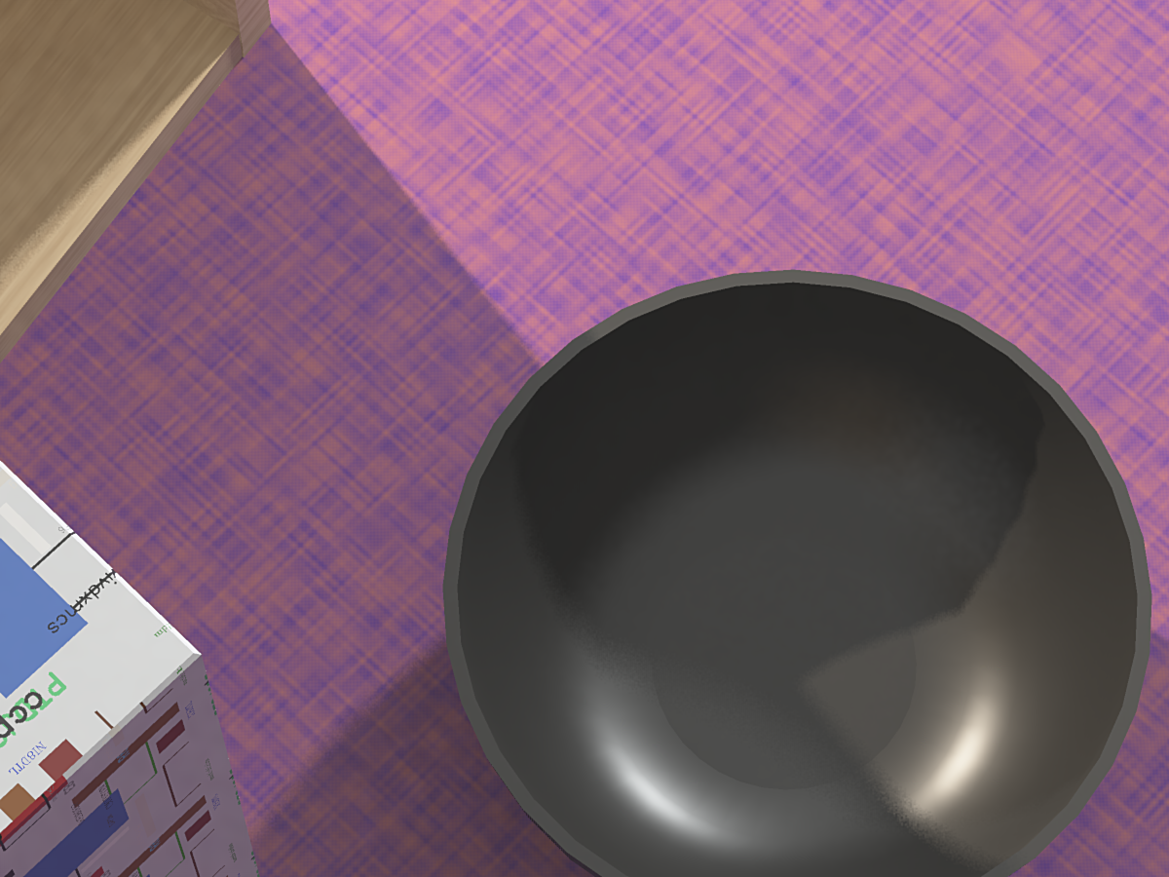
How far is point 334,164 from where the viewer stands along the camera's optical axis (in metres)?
0.85

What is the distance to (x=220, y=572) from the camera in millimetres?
807

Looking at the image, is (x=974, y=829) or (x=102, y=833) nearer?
(x=102, y=833)

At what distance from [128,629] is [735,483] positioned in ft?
0.86

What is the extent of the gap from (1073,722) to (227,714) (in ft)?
0.60

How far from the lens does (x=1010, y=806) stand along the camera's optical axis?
0.77m

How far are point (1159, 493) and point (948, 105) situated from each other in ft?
0.35

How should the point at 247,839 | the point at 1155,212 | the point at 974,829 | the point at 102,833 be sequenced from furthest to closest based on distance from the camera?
the point at 1155,212, the point at 974,829, the point at 247,839, the point at 102,833

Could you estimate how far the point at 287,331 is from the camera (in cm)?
82.9

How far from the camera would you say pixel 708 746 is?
0.79 meters

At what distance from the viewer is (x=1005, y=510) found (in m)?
0.80

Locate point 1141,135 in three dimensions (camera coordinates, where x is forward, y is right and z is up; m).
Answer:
(0.851, 0.129, 0.070)

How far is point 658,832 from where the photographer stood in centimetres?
77.4

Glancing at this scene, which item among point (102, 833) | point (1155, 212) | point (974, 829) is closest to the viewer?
point (102, 833)

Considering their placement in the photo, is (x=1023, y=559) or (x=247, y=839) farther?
(x=1023, y=559)

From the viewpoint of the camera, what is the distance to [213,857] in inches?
25.74

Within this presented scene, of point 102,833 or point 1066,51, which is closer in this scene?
point 102,833

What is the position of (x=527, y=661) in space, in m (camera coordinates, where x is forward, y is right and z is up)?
(0.781, -0.012, -0.047)

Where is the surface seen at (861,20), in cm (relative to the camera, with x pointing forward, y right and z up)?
(86.1, 6.5, 9.8)

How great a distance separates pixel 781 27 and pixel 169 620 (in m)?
0.20

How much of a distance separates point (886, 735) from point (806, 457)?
65 millimetres

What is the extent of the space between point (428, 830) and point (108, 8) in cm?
20.9

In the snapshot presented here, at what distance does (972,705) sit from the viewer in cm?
79.1
